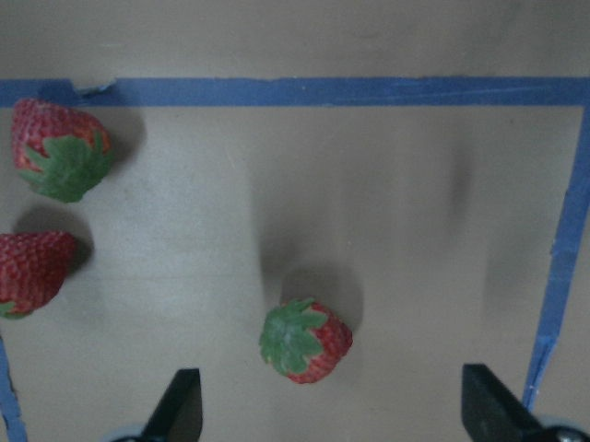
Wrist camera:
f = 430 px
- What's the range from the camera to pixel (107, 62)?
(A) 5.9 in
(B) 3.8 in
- A
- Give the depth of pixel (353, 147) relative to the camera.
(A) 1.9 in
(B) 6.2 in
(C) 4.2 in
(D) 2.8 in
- B
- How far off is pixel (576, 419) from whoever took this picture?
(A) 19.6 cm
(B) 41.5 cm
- A
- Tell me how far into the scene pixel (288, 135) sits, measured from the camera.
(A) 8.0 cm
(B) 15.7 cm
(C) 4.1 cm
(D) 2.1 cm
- B
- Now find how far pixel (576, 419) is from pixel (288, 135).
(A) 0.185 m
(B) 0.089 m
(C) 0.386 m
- A
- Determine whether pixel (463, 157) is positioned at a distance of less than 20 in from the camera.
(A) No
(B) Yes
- B
